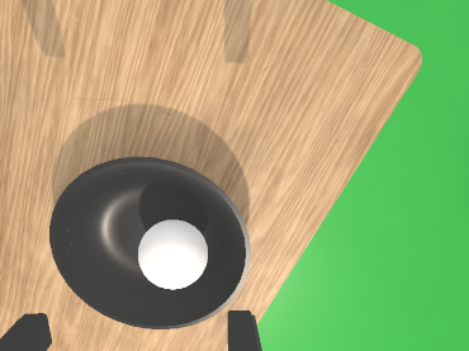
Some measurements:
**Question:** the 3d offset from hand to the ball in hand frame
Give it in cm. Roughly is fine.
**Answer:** Right 1 cm, then up 0 cm, then forward 6 cm.

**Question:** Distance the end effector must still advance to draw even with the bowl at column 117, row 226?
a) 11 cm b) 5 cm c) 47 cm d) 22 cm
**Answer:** a

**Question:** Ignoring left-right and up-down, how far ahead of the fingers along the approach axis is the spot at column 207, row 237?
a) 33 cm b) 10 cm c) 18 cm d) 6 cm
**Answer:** b

